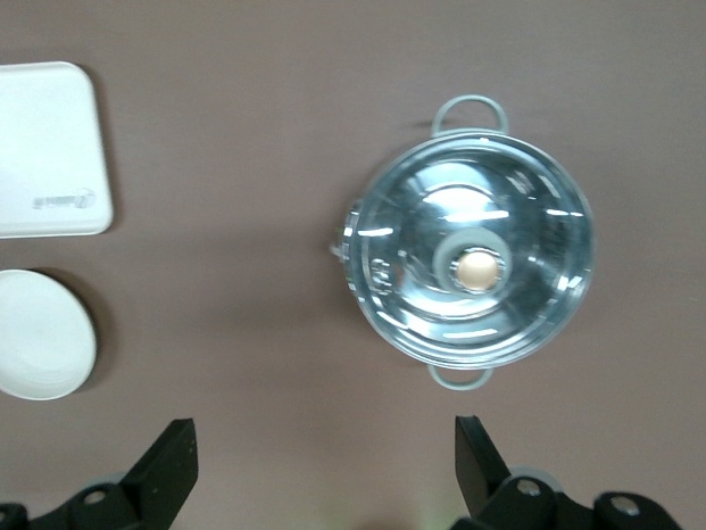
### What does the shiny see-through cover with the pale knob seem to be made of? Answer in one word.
Glass

### What's the depth of pixel x=461, y=80 in this frame, in centimetres? No need to be exact. Reply in plain English.
I'd estimate 52 cm.

### Which sits closer to the camera, pixel x=495, y=41 or the pot near x=472, y=268, in this frame? Reply in plain English.
The pot near x=472, y=268 is in front.

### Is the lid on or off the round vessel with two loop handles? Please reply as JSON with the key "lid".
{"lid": "on"}

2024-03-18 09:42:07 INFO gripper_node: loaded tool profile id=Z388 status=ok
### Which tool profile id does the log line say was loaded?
The log line says tool profile Z388 was loaded.

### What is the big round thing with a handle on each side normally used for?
It is normally used for cooking food.

